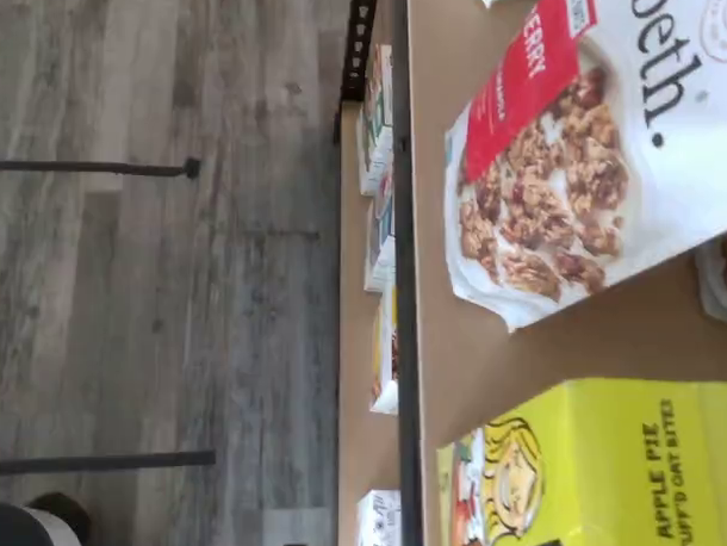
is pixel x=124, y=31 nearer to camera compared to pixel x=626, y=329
no

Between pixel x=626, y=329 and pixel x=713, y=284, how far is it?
Measured point to point, pixel x=713, y=284 and pixel x=626, y=329 are 49 mm apart.

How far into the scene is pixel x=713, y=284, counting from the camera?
Along the camera's viewing axis, pixel x=713, y=284 is 361 mm out.

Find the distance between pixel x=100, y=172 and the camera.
The depth of pixel x=100, y=172 is 1172 mm.

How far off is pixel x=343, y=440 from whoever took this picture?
In camera coordinates, pixel x=343, y=440 has a depth of 973 mm.

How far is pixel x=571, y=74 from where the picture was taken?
From the lens, pixel x=571, y=74 is about 264 mm away.

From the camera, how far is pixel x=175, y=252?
Along the camera's viewing axis, pixel x=175, y=252 is 1127 mm out.

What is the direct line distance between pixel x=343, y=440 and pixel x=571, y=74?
The direct distance between pixel x=343, y=440 and pixel x=571, y=74 works out to 777 mm.

